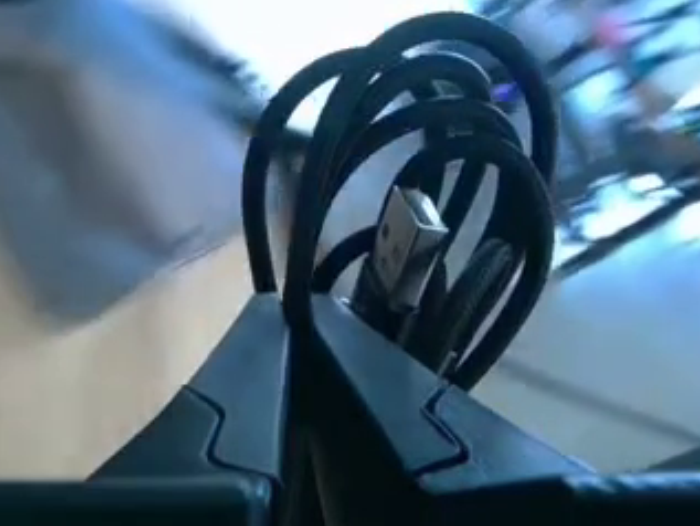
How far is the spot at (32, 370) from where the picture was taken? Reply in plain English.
Roughly 0.34 m from the viewpoint.
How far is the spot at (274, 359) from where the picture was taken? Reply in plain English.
Roughly 0.08 m from the viewpoint.
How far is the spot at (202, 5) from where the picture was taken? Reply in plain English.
Roughly 0.66 m from the viewpoint.
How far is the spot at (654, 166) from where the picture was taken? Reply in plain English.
Roughly 3.64 m from the viewpoint.
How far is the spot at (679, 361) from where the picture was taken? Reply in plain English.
Roughly 3.72 m from the viewpoint.
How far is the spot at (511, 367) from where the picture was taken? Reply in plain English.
Roughly 2.63 m from the viewpoint.
